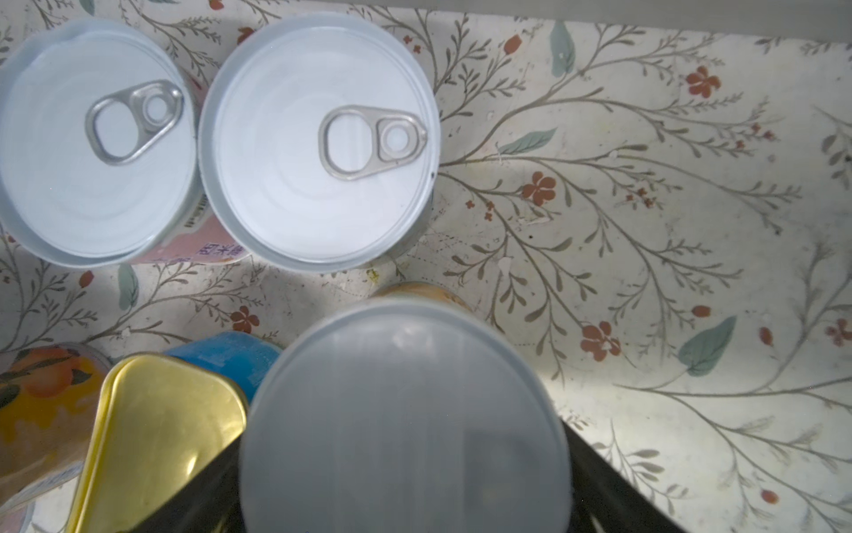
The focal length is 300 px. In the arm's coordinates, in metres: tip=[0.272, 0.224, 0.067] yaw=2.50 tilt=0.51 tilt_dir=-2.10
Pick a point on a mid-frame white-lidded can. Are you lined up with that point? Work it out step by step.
Mid-frame white-lidded can: pixel (321, 126)
Where the gripper would land: (406, 430)
Gap right in the image: about -0.026 m
Gap up in the image: about 0.089 m
Image right, in the arm's axes = (cos(yaw), sin(yaw)) = (cos(2.50), sin(2.50)) = (-0.801, 0.598)
Image up, in the arm's axes = (-sin(yaw), cos(yaw)) = (-0.598, -0.801)
Move = gap right * image right + gap up * image up = -0.026 * (-0.801, 0.598) + 0.089 * (-0.598, -0.801) = (-0.032, -0.087) m
New position = tip + move = (0.272, 0.224) + (-0.032, -0.087) = (0.240, 0.137) m
Distance to move = sqrt((-0.032)^2 + (-0.087)^2) = 0.093 m
Lined up (within 0.02 m)? 0.093 >= 0.02, so no
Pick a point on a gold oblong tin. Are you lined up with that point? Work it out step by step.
Gold oblong tin: pixel (170, 417)
Where the gripper would land: (406, 430)
Gap right in the image: about -0.087 m
Gap up in the image: about -0.002 m
Image right, in the arm's axes = (cos(yaw), sin(yaw)) = (cos(2.50), sin(2.50)) = (-0.801, 0.598)
Image up, in the arm's axes = (-sin(yaw), cos(yaw)) = (-0.598, -0.801)
Move = gap right * image right + gap up * image up = -0.087 * (-0.801, 0.598) + (-0.002) * (-0.598, -0.801) = (0.071, -0.050) m
New position = tip + move = (0.272, 0.224) + (0.071, -0.050) = (0.343, 0.174) m
Distance to move = sqrt(0.071^2 + (-0.050)^2) = 0.087 m
Lined up (within 0.02 m)? 0.087 >= 0.02, so no
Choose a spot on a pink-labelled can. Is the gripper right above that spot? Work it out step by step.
Pink-labelled can: pixel (104, 200)
Where the gripper would land: (406, 430)
Gap right in the image: about -0.099 m
Gap up in the image: about 0.069 m
Image right, in the arm's axes = (cos(yaw), sin(yaw)) = (cos(2.50), sin(2.50)) = (-0.801, 0.598)
Image up, in the arm's axes = (-sin(yaw), cos(yaw)) = (-0.598, -0.801)
Move = gap right * image right + gap up * image up = -0.099 * (-0.801, 0.598) + 0.069 * (-0.598, -0.801) = (0.038, -0.114) m
New position = tip + move = (0.272, 0.224) + (0.038, -0.114) = (0.310, 0.110) m
Distance to move = sqrt(0.038^2 + (-0.114)^2) = 0.120 m
Lined up (within 0.02 m)? 0.120 >= 0.02, so no
